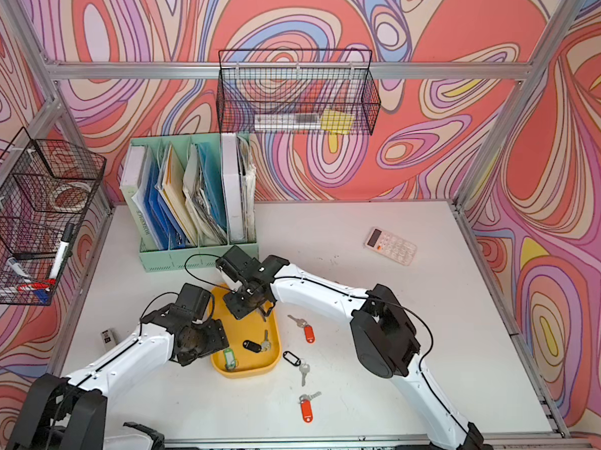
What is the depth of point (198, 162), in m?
1.001
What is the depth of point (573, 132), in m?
0.801
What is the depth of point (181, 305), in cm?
70.6
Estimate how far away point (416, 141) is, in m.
1.098
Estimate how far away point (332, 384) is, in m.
0.864
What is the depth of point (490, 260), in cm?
111.4
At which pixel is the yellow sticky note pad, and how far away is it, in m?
(332, 120), 0.931 m
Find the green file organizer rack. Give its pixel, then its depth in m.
(190, 199), 0.937 m
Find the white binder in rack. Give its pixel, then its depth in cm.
(232, 187), 95.4 cm
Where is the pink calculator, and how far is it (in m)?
(391, 246), 1.098 m
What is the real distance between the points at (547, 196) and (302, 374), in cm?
71.9
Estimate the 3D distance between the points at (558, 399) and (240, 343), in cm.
75.6
